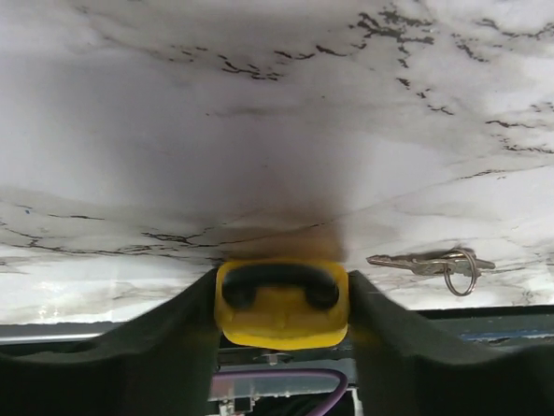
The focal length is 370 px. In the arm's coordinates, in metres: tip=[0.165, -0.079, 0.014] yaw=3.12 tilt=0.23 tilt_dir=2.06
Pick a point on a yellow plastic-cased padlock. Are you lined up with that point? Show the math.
Yellow plastic-cased padlock: at (281, 322)
Spot straight below the gripper: (284, 264)
Offset right in the image ≈ -0.003 m
Offset up in the image ≈ 0.014 m (as if seen from straight overhead; perspective puts the point's pixel below the landing spot)
Image right, in the arm's axes = (cos(yaw), sin(yaw)) = (cos(3.12), sin(3.12)) = (-1.000, 0.022)
Image up, in the arm's axes = (-sin(yaw), cos(yaw)) = (-0.022, -1.000)
Move = offset right · image right + offset up · image up = -0.003 · (-1.000, 0.022) + 0.014 · (-0.022, -1.000) = (0.003, -0.014) m
New position = tip + move = (0.165, -0.079) + (0.003, -0.014) = (0.168, -0.093) m
Length of the move = √(0.003² + (-0.014)²) = 0.014 m
Lined up (within 0.02 m)? 0.014 < 0.02, so yes
